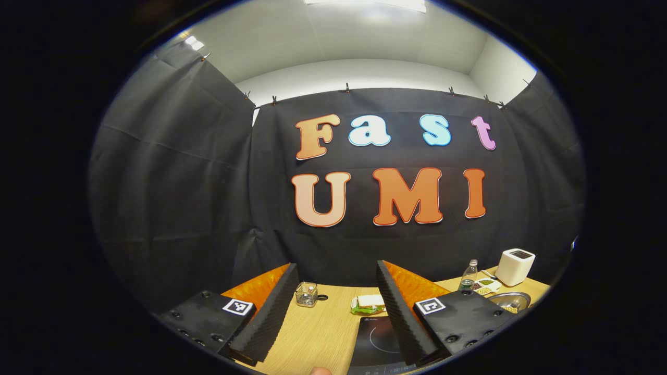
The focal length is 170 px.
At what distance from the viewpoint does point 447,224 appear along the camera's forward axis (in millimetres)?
691

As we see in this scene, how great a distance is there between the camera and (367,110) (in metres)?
0.95

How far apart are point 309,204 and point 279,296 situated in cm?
83.0

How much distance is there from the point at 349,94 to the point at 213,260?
4.613 feet

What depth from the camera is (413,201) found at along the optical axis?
2.463 ft

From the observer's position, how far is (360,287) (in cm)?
70.6

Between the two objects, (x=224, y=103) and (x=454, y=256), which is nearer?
(x=454, y=256)

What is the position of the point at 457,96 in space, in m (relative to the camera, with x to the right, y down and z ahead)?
(0.931, -0.794, 0.791)

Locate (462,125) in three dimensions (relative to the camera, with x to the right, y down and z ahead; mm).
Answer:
(821, -465, 744)

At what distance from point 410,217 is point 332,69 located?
2.91 m

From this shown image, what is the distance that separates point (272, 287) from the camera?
94 mm

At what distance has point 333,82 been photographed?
2.10 metres

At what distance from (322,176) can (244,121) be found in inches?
29.07

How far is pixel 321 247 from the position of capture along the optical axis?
0.85m

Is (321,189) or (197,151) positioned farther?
(321,189)

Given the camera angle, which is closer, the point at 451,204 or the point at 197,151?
the point at 197,151

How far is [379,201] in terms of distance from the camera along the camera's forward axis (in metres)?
0.80
